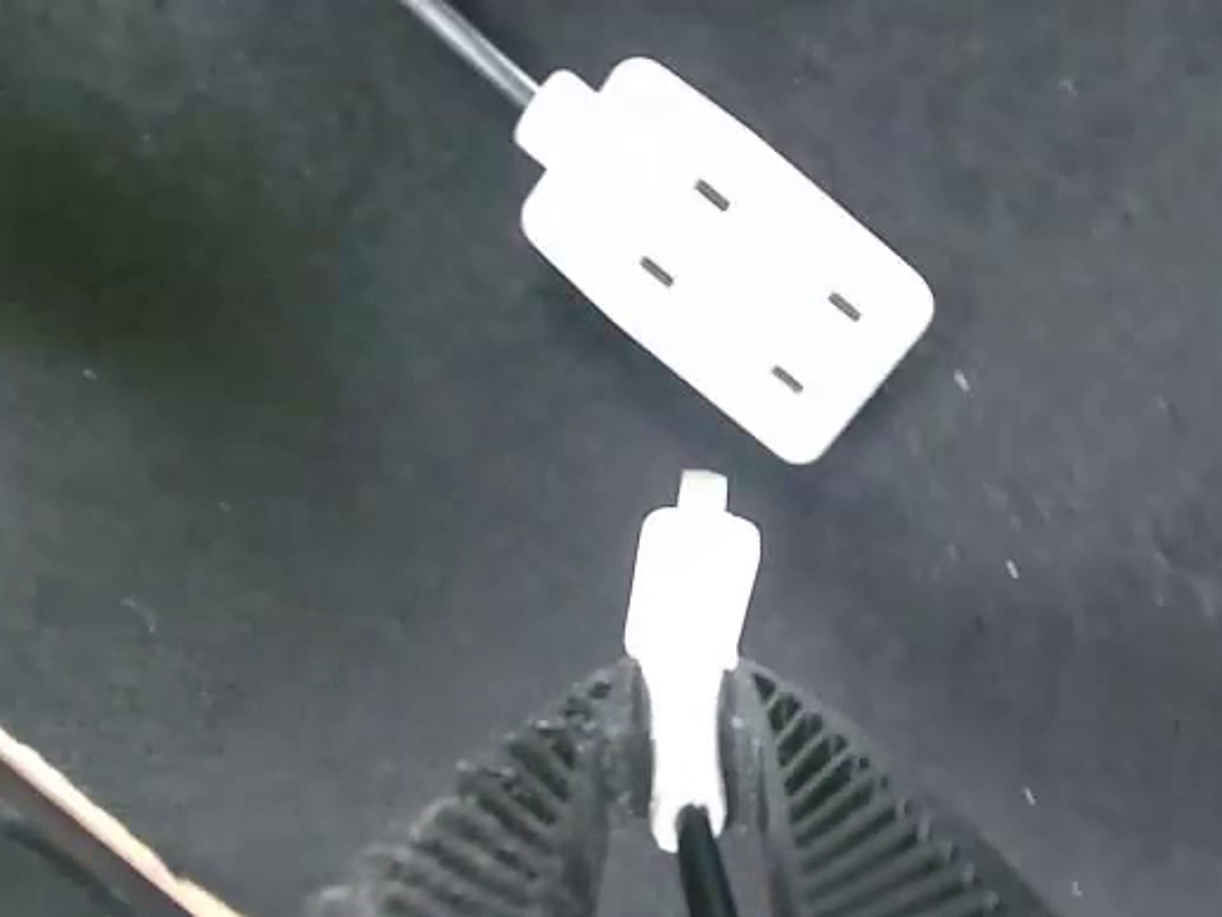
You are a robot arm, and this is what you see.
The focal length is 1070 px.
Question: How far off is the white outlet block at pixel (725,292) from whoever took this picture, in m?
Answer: 0.15 m

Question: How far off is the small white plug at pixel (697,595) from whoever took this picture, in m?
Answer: 0.14 m

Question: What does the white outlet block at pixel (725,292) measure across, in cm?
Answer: 3 cm

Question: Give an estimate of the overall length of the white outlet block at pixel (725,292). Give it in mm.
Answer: 62 mm

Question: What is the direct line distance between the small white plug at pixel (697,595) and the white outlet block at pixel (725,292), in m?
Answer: 0.04 m

